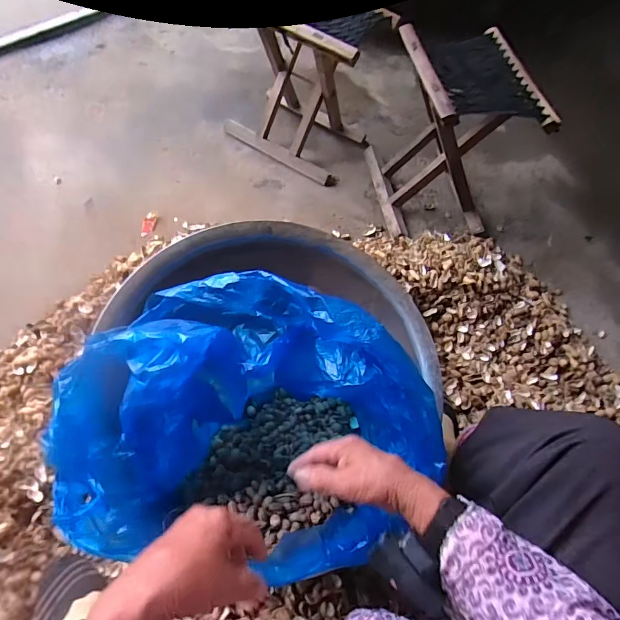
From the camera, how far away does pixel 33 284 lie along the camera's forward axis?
0.834m

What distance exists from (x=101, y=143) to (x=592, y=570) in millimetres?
1175

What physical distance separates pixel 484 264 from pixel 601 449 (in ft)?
1.877

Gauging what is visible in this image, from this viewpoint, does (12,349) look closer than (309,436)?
No

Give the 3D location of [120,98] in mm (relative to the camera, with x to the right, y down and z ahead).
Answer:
(-492, -550, 1109)

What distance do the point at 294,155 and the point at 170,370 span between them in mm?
786

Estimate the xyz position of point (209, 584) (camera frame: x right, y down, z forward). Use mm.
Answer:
(-71, 194, 304)

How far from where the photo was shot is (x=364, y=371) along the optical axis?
1.536 ft

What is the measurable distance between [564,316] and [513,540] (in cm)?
64.4

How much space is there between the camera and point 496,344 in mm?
824

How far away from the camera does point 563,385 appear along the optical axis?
80.6 cm

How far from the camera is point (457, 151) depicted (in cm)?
88.9

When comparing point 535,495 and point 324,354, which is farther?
point 324,354

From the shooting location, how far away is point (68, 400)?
44.0cm

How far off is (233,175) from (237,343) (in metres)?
0.637

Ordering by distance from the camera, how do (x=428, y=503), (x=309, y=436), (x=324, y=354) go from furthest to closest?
(x=309, y=436) → (x=324, y=354) → (x=428, y=503)

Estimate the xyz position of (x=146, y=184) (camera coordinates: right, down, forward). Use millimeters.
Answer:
(-377, -291, 989)

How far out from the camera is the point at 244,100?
1.200 meters

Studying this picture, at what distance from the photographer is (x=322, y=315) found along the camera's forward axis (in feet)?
1.516

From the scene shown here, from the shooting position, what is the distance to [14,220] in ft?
2.939

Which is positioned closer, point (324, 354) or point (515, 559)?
point (515, 559)

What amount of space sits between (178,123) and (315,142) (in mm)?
354

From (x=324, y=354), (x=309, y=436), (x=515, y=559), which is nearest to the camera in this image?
(x=515, y=559)
